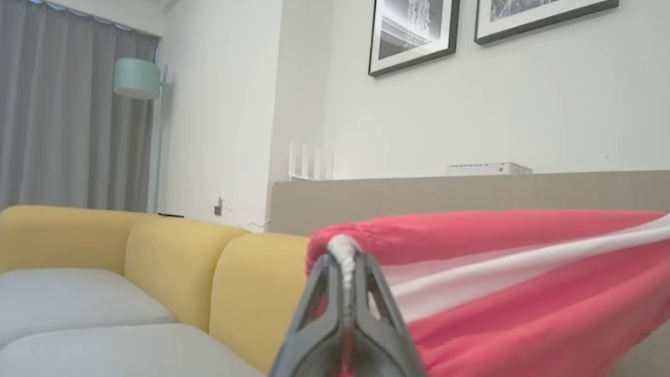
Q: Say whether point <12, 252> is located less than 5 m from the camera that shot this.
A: yes
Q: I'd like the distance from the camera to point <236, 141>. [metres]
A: about 2.10 m
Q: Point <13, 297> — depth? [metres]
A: about 1.47 m
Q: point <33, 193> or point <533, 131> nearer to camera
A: point <533, 131>
